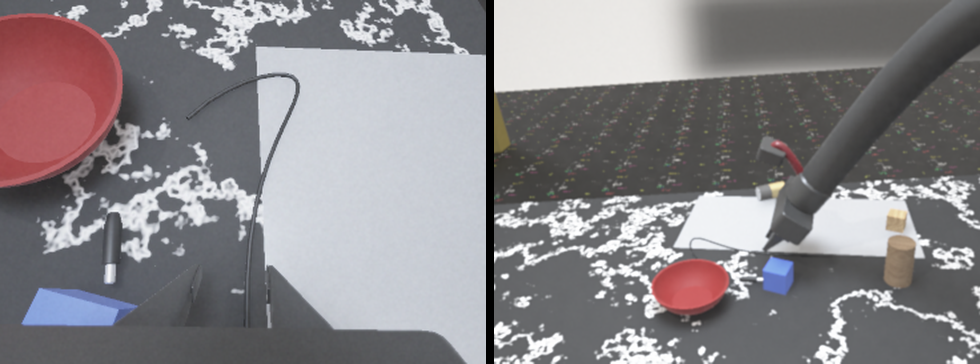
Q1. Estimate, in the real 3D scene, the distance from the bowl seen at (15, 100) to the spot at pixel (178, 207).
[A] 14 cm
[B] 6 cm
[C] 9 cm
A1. [A]

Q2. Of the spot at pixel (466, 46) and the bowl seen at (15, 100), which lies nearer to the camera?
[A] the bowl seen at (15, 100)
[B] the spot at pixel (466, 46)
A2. [A]

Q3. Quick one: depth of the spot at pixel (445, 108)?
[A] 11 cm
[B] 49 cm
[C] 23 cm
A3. [C]

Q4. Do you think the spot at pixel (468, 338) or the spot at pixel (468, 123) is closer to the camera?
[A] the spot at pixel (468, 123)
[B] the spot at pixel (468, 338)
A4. [B]

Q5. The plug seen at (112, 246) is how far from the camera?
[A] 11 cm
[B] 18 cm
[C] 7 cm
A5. [B]

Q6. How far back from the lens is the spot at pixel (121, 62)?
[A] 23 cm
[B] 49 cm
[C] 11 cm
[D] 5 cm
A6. [A]

